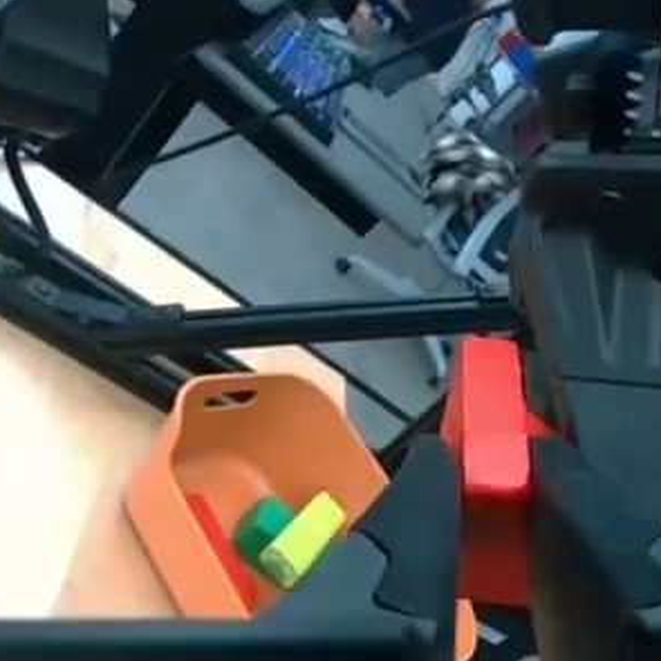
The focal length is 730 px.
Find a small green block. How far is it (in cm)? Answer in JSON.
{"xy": [270, 516], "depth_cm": 43.7}
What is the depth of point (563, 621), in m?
0.080
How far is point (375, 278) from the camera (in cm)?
291.1
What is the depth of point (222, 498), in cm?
46.7
